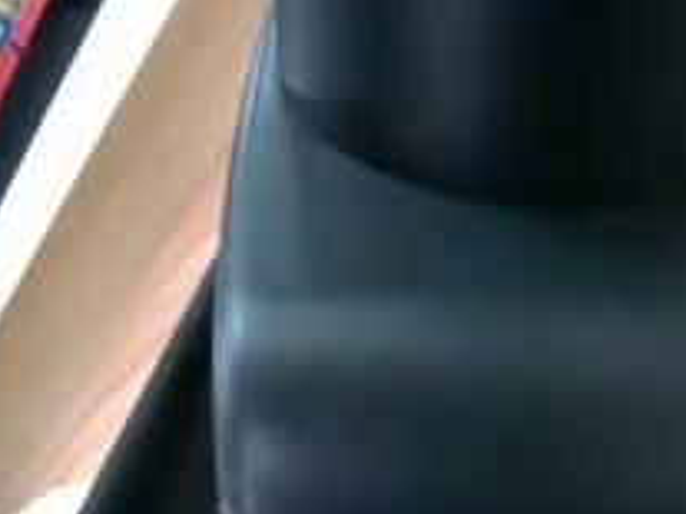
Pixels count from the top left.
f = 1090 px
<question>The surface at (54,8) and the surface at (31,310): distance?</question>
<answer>roughly 186.2 centimeters</answer>
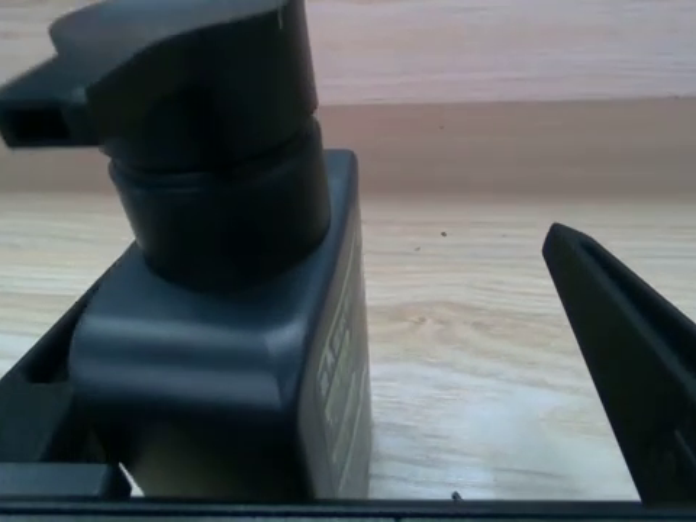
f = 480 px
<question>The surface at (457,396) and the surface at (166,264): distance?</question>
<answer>roughly 13.8 centimeters</answer>
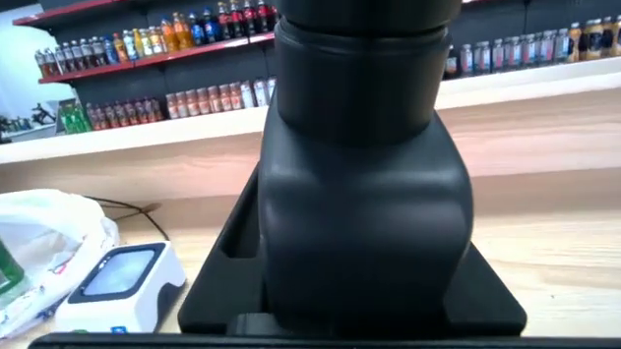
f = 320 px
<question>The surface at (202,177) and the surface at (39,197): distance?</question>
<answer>roughly 27.4 centimeters</answer>
